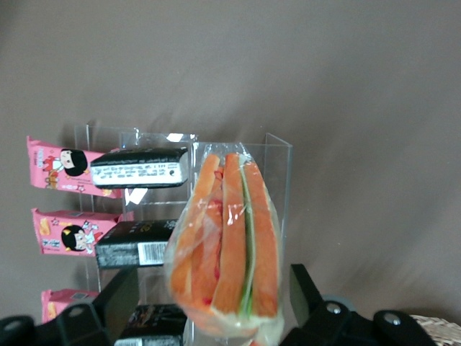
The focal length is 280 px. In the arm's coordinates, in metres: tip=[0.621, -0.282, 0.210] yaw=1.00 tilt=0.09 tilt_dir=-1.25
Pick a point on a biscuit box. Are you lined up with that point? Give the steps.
Biscuit box: pixel (65, 232)
Going straight down, the gripper lands at: (216, 268)
Offset right in the image ~ -0.197 m
Offset up in the image ~ -0.045 m (measured in the arm's xy plane; from this camera angle, the point appears above the landing spot)
Image right, in the arm's axes = (cos(yaw), sin(yaw)) = (cos(1.00), sin(1.00)) = (0.540, 0.841)
Image up, in the arm's axes = (-sin(yaw), cos(yaw)) = (-0.841, 0.540)
Move = offset right * image right + offset up * image up = -0.197 * (0.540, 0.841) + (-0.045) * (-0.841, 0.540) = (-0.069, -0.190) m
New position = tip + move = (0.621, -0.282) + (-0.069, -0.190) = (0.552, -0.472) m
Distance to move = sqrt((-0.069)**2 + (-0.190)**2) = 0.202 m
Lined up (within 0.02 m)? 0.202 >= 0.02, so no
